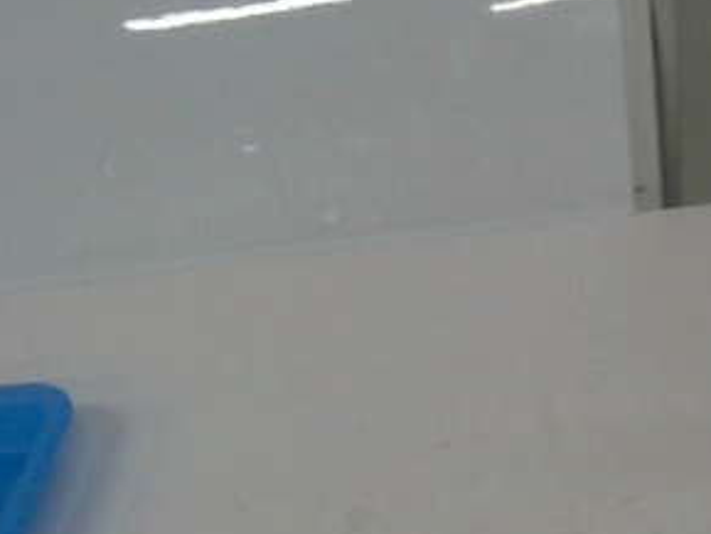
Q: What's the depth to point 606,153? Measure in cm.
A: 65.6 cm.
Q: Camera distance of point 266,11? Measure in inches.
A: 25.9 in.
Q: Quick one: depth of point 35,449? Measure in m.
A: 0.506 m.
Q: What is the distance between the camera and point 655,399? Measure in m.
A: 0.496 m.
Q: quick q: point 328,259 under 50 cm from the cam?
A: No.
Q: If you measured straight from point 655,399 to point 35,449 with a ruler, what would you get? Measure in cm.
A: 31.0 cm.
